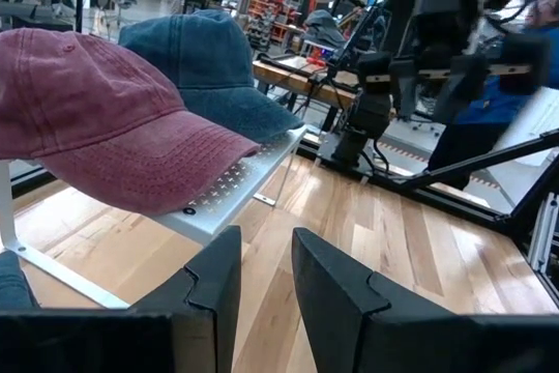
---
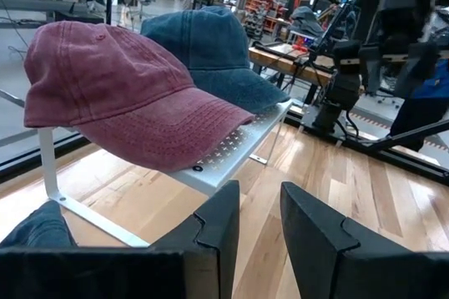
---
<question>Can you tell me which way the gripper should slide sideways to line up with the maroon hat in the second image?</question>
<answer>Left</answer>
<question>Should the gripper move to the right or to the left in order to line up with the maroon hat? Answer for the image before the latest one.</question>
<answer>Left</answer>
